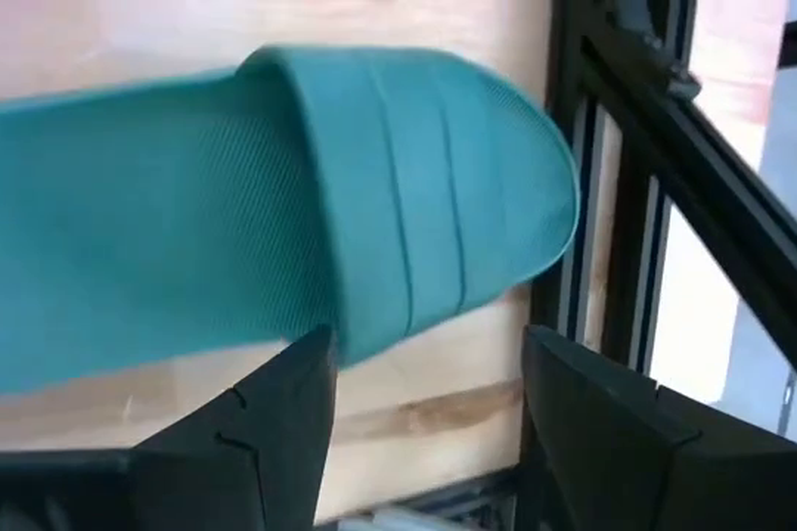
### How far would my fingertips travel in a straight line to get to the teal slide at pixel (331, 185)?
0.053 meters

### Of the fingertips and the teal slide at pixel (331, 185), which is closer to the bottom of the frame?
the fingertips

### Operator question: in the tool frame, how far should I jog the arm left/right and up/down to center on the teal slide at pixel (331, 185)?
0.028 meters to the left, then 0.029 meters up

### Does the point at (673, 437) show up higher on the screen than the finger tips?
no

